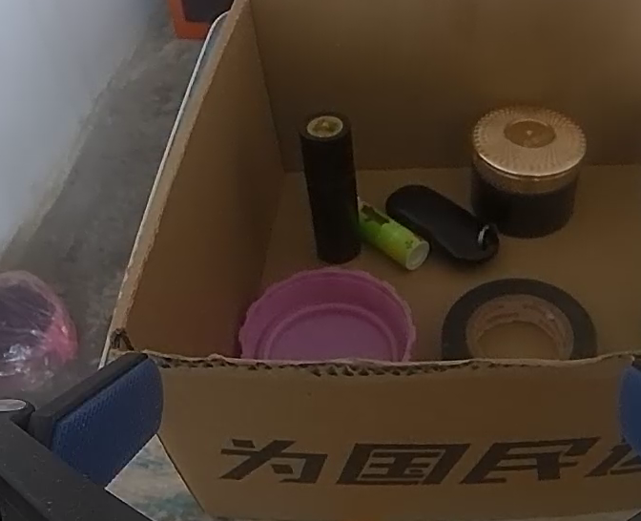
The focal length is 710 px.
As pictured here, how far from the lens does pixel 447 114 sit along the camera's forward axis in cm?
35.7

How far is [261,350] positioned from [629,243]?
0.601 ft

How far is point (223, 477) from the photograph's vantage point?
0.737 ft

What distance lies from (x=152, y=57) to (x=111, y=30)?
0.13m

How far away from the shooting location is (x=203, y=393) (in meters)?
0.18

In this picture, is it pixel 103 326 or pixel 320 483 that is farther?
pixel 103 326

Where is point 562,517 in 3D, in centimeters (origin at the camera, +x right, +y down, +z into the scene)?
(8.6, 9.5, 23.9)

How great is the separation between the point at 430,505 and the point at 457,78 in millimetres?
208

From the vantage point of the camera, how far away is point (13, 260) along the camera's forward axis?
1.03 meters

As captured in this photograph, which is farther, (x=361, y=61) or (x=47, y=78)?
(x=47, y=78)

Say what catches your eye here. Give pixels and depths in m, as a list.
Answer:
- green tube (390, 237): 0.330 m
- black case (444, 224): 0.334 m
- black cylinder (328, 193): 0.305 m
- black tape roll (520, 323): 0.292 m
- purple cup (326, 321): 0.303 m
- open cardboard box (416, 454): 0.201 m

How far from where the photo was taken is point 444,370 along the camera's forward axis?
0.17 meters

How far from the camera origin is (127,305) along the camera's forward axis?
18.5 centimetres

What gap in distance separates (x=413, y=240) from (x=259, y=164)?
0.08 metres

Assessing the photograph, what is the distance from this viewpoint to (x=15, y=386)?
84.7 cm

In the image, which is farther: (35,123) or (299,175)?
(35,123)

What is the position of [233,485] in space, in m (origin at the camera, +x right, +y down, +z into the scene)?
(-0.030, 0.074, 0.227)

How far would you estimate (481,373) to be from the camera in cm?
16.6
